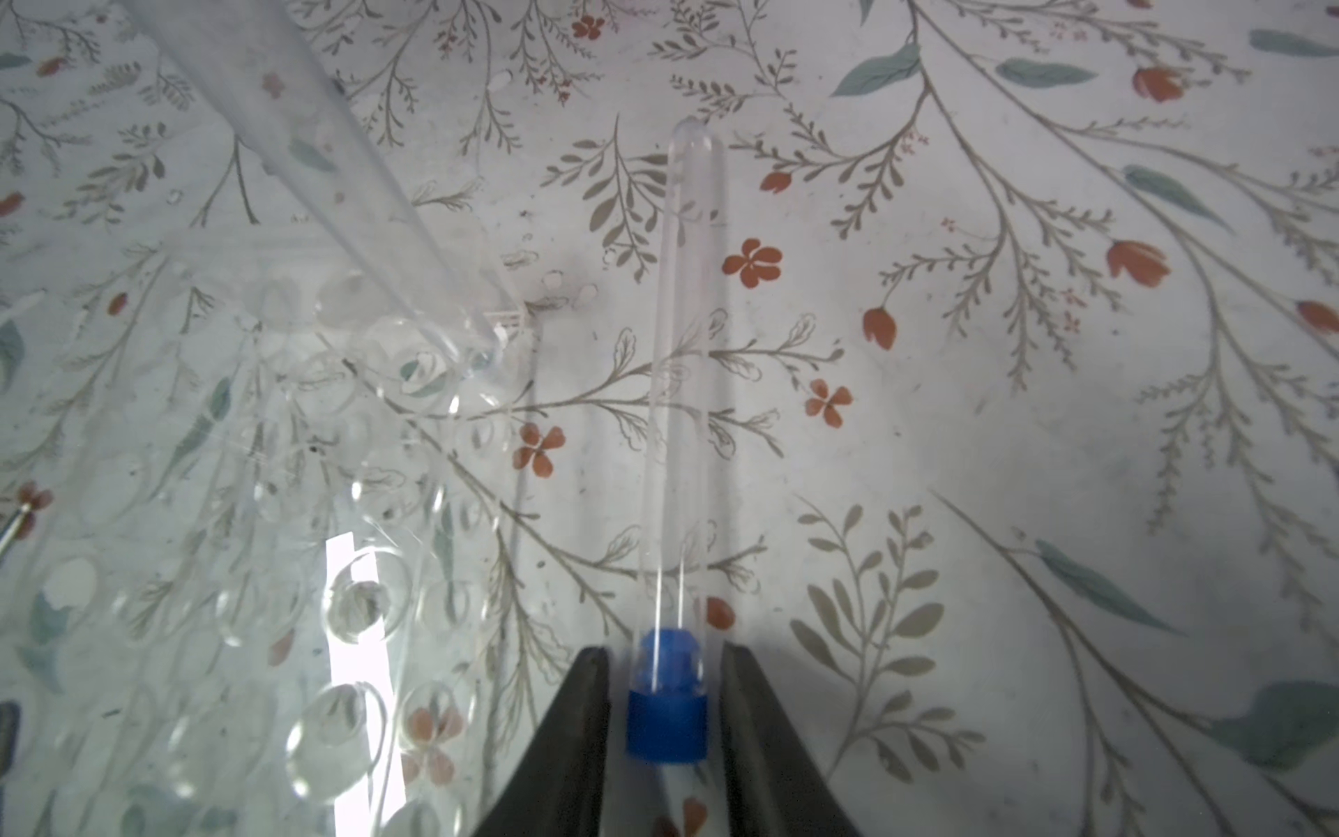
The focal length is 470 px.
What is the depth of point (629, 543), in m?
0.11
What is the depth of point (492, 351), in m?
0.13
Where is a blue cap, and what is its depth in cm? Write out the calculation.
Pixel: (667, 713)
Edge pixels: (629, 694), (705, 696)
Size in the image = √((705 - 629)² + (696 - 694)²) = 76 px
Actual size ≈ 1.5 cm
Depth = focal length × actual size / size in the image = 470 × 1.5 / 76 = 9.3 cm
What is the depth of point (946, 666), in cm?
9.7
